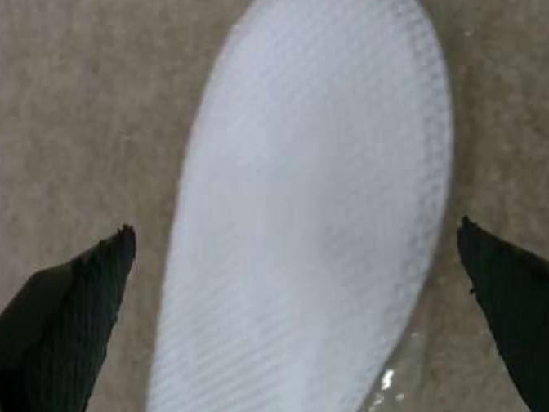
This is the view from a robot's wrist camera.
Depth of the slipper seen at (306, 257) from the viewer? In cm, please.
~14.9 cm
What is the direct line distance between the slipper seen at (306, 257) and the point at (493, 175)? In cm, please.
~6.9 cm
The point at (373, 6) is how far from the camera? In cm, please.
~14.0 cm
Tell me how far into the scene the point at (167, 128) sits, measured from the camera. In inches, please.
~8.4 in
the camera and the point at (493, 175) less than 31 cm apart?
yes
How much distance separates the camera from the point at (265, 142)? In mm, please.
~158 mm
